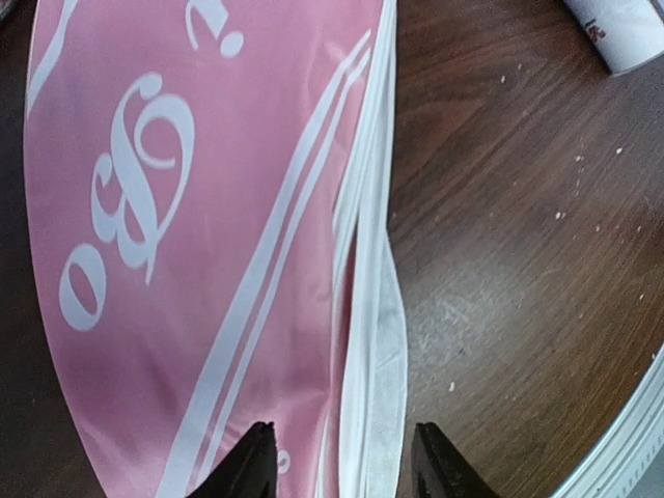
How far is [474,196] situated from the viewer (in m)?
0.17

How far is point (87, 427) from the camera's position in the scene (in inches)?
4.97

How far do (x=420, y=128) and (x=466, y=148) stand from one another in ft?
0.09

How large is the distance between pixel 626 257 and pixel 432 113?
0.618 feet

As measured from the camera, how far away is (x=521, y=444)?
18.1 cm

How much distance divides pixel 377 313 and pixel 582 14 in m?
0.28

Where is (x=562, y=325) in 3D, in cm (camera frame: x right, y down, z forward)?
(14.0, 4.1, 18.7)

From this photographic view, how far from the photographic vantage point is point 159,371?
0.445 ft

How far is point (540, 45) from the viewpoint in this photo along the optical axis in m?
0.19

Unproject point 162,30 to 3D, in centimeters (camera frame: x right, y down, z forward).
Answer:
(-8.3, -10.7, 12.4)

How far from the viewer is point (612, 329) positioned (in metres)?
0.20

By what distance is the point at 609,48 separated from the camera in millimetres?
181

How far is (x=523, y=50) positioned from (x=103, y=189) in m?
0.26

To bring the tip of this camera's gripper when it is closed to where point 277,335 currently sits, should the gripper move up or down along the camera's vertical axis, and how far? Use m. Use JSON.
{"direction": "up", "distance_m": 0.020}

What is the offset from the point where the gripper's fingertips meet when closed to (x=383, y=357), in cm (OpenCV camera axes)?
(1.9, -0.7, 6.5)

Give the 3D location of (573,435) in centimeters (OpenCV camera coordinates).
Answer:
(16.9, 12.8, 19.3)

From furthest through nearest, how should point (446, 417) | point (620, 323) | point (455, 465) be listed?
point (620, 323)
point (446, 417)
point (455, 465)

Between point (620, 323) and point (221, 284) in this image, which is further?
point (620, 323)

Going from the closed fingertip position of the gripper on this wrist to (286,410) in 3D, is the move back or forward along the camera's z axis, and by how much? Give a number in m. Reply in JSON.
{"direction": "forward", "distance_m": 0.054}

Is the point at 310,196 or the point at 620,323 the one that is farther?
the point at 620,323

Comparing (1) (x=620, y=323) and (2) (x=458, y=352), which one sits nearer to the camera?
(2) (x=458, y=352)

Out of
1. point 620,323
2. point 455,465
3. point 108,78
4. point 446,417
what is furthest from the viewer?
point 620,323

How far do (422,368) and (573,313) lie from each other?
0.11 metres

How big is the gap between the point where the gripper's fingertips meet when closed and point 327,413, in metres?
0.06

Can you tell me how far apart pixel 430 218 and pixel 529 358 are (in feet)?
0.34

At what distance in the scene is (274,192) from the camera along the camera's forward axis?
14.4 cm

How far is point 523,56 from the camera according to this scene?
0.18 meters
